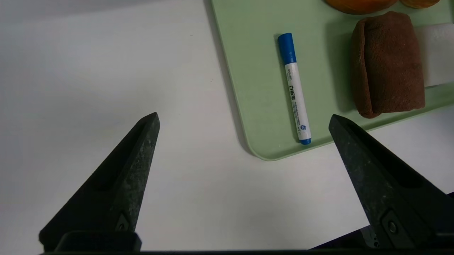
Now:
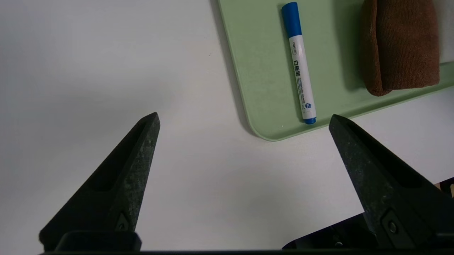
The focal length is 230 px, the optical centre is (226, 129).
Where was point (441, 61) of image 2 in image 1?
[426, 85]
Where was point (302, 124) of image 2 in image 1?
[298, 145]
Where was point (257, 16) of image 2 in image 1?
[255, 45]
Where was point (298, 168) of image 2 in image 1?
[295, 186]
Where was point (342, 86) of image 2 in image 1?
[335, 109]
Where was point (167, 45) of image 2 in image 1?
[172, 72]
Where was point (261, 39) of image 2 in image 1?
[259, 66]
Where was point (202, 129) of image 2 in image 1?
[204, 149]
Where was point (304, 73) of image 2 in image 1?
[299, 97]
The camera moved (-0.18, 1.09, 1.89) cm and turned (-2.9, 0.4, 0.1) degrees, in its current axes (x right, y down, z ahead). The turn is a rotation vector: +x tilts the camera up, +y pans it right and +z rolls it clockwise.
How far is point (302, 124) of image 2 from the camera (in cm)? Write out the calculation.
In image 1: (298, 145)
Lens distortion: small
Corrected for the turn = (298, 145) rotated by (2.9, -0.4, -0.1) degrees = (296, 133)
Shift in y = 133 − 124 = 9 px, too small to triangulate
Depth by eye ≈ 29.2 cm
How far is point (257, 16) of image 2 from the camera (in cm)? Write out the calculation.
In image 1: (255, 45)
Lens distortion: small
Corrected for the turn = (255, 45) rotated by (2.9, -0.4, -0.1) degrees = (254, 32)
Shift in y = 32 − 16 = 16 px
Pixels from centre = 32 − 129 = -97 px
Depth = (focal length × move down − pixels from centre × move ahead) / shift = (230 × 1.09 − (-97) × 1.89) / 16 = (250.7 − (-183.33)) / 16 = 434.03 / 16 = 27.1 cm
